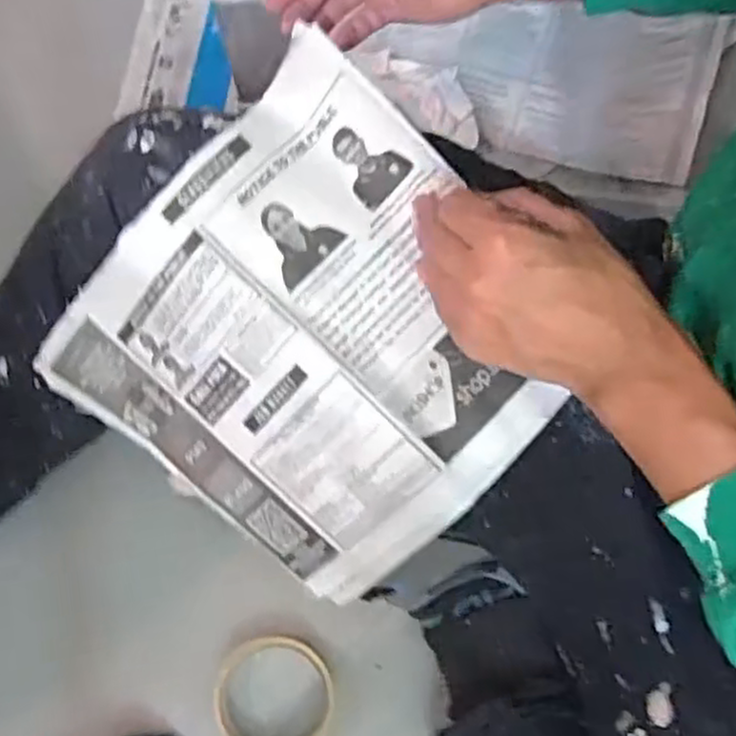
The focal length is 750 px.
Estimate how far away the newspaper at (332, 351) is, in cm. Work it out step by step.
Edges: (161, 190), (497, 479)
True size ≈ 28.3 cm
Size in pixels = √((497 - 161)² + (479 - 190)²) = 443 px
Depth = focal length × true size / size in pixels = 750 × 28.3 / 443 = 47.9 cm
